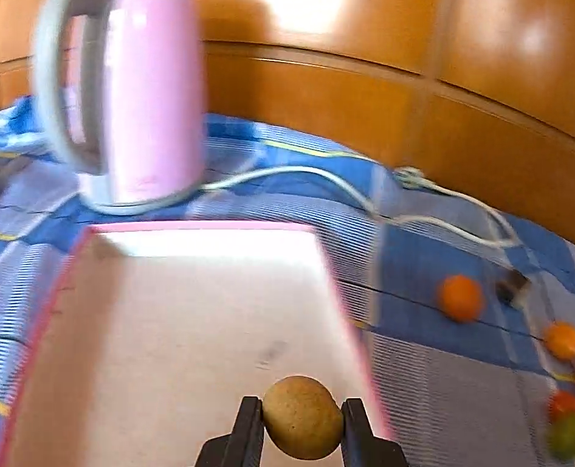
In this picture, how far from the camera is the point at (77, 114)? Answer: Roughly 11.5 in.
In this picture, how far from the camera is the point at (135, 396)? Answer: Roughly 7.2 in.
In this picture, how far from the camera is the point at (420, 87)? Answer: Roughly 18.5 in.
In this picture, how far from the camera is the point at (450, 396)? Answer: Roughly 8.5 in.
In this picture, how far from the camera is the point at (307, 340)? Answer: Roughly 9.3 in.
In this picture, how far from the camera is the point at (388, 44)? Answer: Roughly 17.6 in.
